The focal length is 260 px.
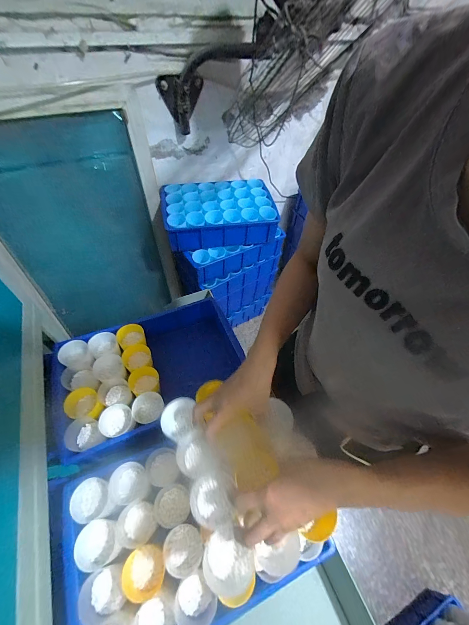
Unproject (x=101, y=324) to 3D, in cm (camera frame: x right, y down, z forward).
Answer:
(-58.2, 5.3, 114.9)

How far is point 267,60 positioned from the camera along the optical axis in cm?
65.0

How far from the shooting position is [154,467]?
19.71 inches

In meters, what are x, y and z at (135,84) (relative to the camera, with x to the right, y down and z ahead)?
(-0.281, -0.651, 0.745)

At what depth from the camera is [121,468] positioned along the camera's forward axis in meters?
0.490

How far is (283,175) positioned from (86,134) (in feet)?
2.603

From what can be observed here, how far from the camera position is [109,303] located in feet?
3.689

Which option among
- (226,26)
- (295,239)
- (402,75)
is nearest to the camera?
(402,75)

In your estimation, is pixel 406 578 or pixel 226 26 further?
pixel 406 578

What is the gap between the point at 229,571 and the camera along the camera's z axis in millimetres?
325

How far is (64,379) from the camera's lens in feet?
1.932

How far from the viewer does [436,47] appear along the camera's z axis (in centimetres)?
18.0

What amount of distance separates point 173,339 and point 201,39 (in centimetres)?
90.7

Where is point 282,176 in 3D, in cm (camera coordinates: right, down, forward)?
(22.0, -62.0, 119.5)

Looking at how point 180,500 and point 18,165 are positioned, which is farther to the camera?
point 18,165

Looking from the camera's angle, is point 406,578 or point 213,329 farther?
point 406,578

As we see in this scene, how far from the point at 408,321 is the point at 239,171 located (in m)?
1.049

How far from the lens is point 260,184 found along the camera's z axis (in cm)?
101.6

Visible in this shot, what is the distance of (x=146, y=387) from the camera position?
0.603 m

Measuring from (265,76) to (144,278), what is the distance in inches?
31.55

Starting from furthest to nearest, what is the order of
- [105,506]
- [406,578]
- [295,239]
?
[295,239] → [406,578] → [105,506]

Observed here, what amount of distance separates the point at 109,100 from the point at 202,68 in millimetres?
293

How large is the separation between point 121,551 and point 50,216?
93.3 centimetres
